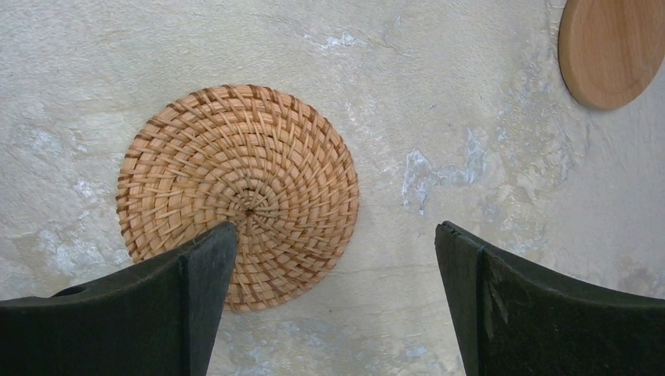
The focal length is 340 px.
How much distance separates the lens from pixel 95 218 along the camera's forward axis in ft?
0.46

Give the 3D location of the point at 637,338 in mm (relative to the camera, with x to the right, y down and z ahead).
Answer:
(46, 22, 51)

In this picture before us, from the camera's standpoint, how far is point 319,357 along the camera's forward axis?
0.630 ft

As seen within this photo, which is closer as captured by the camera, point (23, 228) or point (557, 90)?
point (23, 228)

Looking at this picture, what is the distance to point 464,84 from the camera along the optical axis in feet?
0.60

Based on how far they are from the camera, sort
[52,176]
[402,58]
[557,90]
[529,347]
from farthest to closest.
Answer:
[557,90] > [402,58] > [52,176] > [529,347]

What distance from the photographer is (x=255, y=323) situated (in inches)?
6.84

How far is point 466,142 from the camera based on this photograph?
19.3cm

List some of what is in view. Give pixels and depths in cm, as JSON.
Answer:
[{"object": "woven coaster", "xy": [244, 173], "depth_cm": 15.2}]

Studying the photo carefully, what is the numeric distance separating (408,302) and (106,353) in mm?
167

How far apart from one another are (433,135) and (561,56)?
96mm

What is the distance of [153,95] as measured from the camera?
136mm

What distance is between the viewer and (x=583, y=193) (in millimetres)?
237

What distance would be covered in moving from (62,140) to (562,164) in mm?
271

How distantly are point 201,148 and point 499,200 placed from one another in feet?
0.57

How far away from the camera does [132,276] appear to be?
0.09 meters

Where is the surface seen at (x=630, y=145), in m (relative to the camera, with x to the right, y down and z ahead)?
(0.210, -0.035, 0.242)

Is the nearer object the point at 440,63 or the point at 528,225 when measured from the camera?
the point at 440,63
